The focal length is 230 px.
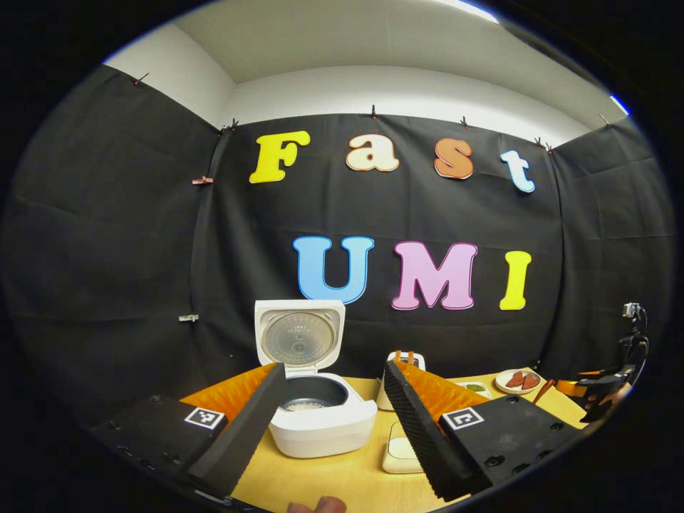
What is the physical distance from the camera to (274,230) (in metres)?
0.941

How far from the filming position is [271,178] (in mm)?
966

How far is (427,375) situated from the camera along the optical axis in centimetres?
11.5

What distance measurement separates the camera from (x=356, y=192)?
91.2 centimetres

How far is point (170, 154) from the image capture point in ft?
2.363

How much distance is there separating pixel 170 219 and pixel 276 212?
489 millimetres

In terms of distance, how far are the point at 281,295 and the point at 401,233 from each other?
0.573 metres

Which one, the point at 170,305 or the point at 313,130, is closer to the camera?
the point at 170,305

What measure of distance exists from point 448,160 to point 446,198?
0.713ft

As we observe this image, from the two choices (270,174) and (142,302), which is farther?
(270,174)

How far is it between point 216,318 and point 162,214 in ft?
1.952

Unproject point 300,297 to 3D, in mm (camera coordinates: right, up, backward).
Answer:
(-171, -192, -913)

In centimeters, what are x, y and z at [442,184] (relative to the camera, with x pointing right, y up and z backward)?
(42.6, 34.8, -85.9)

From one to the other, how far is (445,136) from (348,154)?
0.484 metres

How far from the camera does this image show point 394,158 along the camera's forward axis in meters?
0.907

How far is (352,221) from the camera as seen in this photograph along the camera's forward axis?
2.979 ft

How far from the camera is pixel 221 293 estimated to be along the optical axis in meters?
0.937

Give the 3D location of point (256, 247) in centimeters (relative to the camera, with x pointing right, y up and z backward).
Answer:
(-37.1, 4.5, -94.7)

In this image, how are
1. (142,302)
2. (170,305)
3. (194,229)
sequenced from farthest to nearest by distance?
(194,229)
(170,305)
(142,302)

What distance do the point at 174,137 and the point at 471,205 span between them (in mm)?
1392

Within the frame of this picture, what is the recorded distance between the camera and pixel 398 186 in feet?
2.918

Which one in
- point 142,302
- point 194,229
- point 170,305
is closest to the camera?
point 142,302
